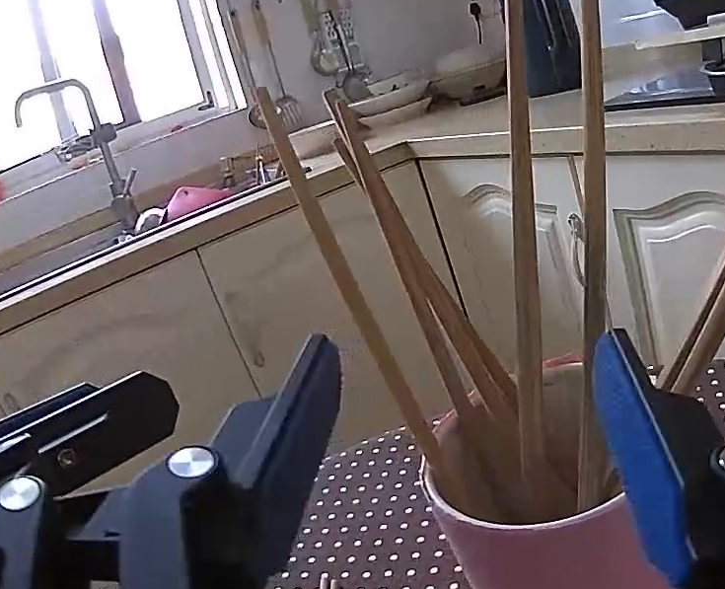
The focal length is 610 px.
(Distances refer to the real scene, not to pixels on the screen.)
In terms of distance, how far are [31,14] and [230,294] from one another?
1025mm

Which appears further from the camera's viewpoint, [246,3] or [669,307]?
[246,3]

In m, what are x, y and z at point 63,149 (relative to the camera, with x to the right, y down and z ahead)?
(-0.764, -0.326, 1.368)

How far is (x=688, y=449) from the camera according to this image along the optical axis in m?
0.080

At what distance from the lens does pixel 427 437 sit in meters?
0.184

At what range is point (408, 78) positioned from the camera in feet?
4.820

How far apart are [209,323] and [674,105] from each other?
0.770 meters

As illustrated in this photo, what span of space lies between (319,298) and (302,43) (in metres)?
0.820

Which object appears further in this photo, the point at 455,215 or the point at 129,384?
the point at 455,215

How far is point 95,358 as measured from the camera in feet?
3.012

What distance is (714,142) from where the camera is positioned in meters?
0.526

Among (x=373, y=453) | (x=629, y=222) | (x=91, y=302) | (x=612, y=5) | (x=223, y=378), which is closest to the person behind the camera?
(x=373, y=453)

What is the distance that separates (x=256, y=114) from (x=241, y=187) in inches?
10.62

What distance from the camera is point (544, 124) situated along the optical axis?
2.588 ft

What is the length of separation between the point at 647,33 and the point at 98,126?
1.259m

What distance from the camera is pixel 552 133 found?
0.739 metres

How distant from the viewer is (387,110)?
147.3cm

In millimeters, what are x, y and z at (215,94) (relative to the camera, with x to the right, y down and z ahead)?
(-412, -524, 1553)

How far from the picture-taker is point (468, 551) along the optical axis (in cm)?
16.4

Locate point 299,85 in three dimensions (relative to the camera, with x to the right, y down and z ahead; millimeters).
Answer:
(-179, -549, 1552)

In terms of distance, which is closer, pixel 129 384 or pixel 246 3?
pixel 129 384

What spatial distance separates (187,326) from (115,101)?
0.818 meters

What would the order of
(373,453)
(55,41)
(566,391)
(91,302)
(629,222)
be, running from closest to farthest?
1. (566,391)
2. (373,453)
3. (629,222)
4. (91,302)
5. (55,41)
